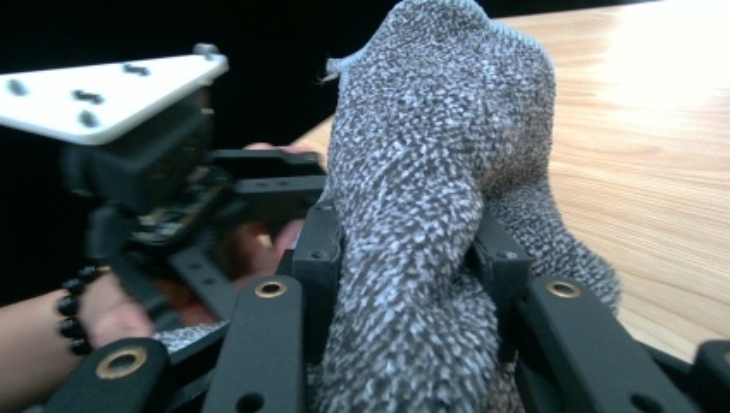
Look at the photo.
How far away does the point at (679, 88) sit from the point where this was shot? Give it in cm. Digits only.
27.9

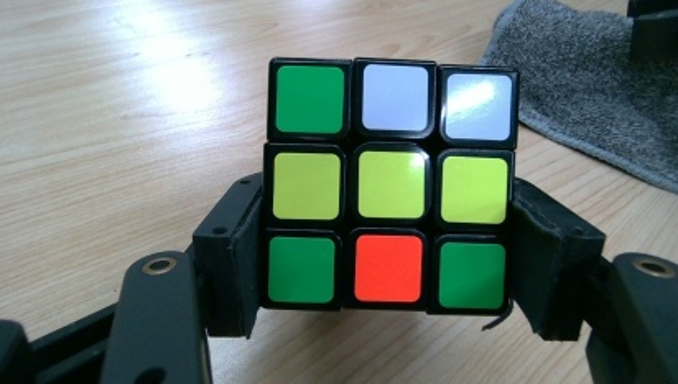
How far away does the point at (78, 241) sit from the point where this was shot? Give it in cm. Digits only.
13.7

